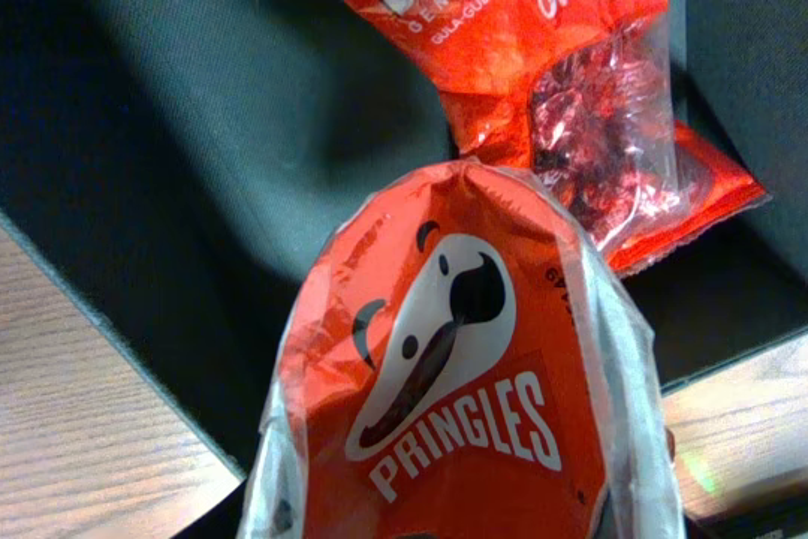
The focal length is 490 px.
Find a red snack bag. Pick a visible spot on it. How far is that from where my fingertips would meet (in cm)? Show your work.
Where the fingertips would meet: pixel (438, 441), depth ≈ 9.5 cm
Red snack bag: pixel (464, 418), depth ≈ 7.5 cm
Ahead = object depth - fingertip depth = 7.5 - 9.5 = -2.0 cm
Right of the fingertips ≈ 0.4 cm
Down from the fingertips ≈ -1.1 cm
Straight-line distance = √(ahead² + right² + down²) = √((-2.0)² + 0.4² + (-1.1)²) = 2.3 cm
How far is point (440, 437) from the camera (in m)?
0.077
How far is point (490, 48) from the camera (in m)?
0.123
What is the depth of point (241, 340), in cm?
17.0
